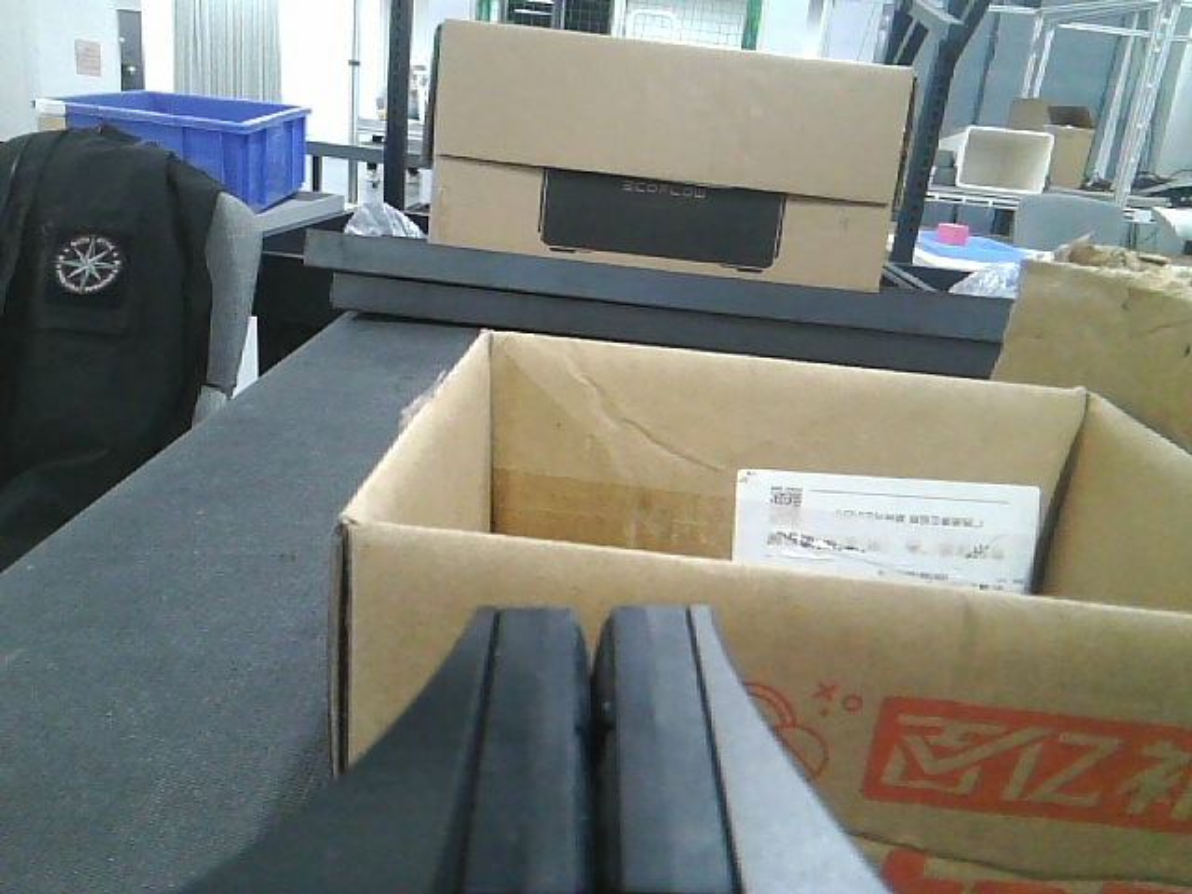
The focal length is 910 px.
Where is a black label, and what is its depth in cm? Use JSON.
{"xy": [662, 218], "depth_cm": 96.1}
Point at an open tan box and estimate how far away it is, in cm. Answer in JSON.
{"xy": [839, 636], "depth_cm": 19.0}
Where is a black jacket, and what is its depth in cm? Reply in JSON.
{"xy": [94, 317], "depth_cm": 104.2}
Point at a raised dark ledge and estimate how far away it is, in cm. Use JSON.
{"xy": [652, 300], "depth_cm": 93.9}
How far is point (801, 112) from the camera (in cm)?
88.5
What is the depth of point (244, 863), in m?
0.06
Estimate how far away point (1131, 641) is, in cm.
18.4
